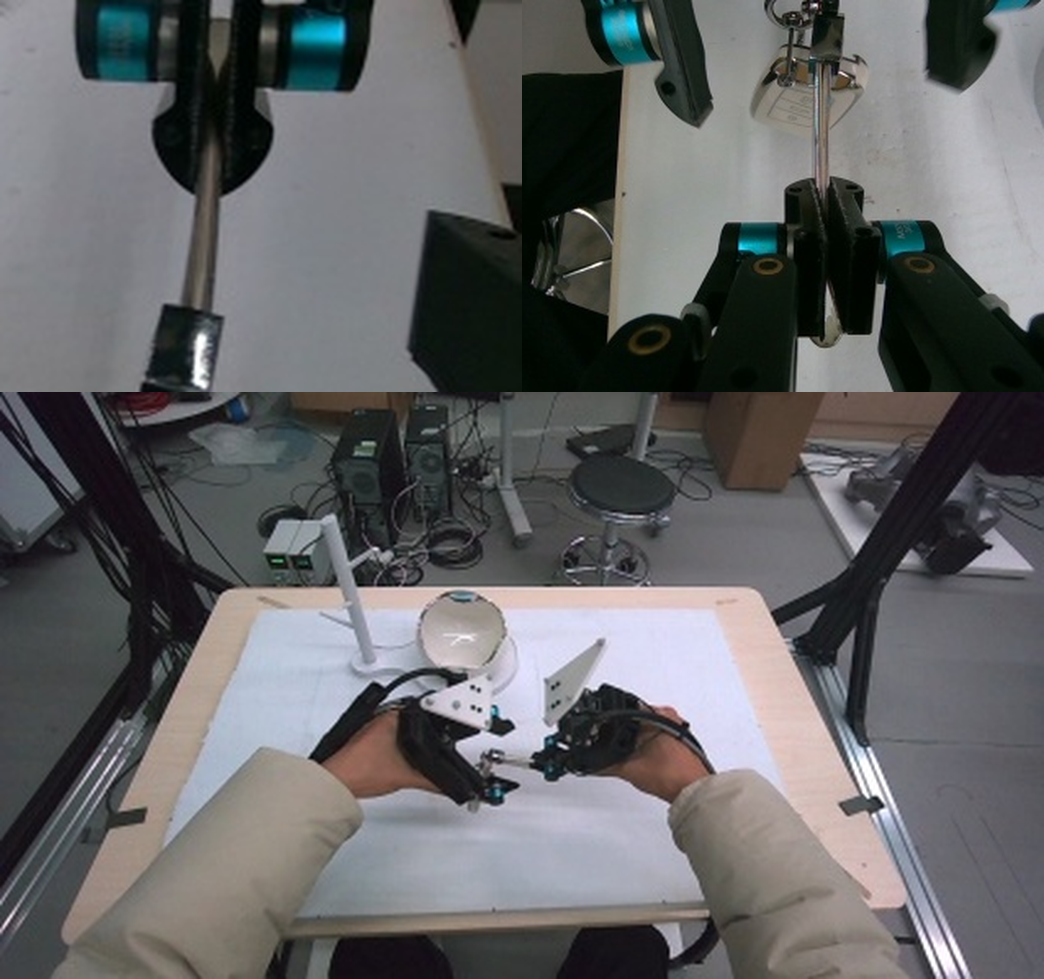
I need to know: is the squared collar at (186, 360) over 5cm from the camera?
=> yes
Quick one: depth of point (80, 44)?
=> 11.6cm
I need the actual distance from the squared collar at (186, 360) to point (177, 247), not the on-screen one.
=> 16.3cm
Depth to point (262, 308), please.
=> 24.7cm
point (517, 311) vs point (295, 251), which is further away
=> point (295, 251)
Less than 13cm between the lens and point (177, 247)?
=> no
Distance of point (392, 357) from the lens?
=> 24.2cm
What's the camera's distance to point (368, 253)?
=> 26.3cm
